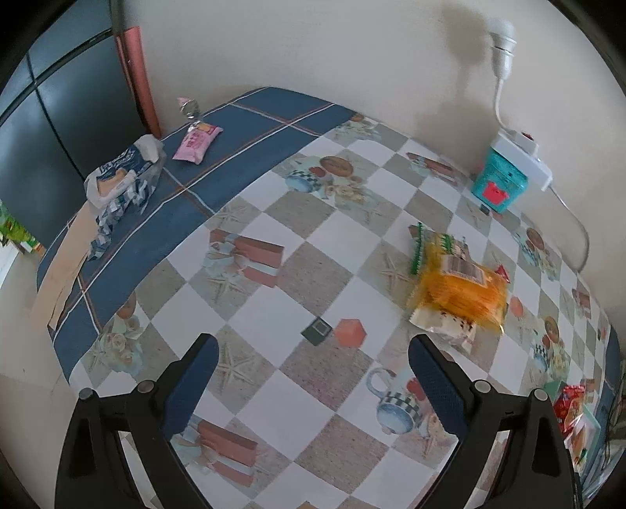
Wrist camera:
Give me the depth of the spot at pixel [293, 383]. Roughly 20.0 cm.
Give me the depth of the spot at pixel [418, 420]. Roughly 18.4 cm.
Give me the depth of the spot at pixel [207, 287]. Roughly 23.9 cm.
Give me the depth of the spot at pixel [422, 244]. Roughly 26.1 cm.
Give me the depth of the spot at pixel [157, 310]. Roughly 22.1 cm.
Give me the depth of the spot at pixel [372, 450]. Roughly 17.1 cm.
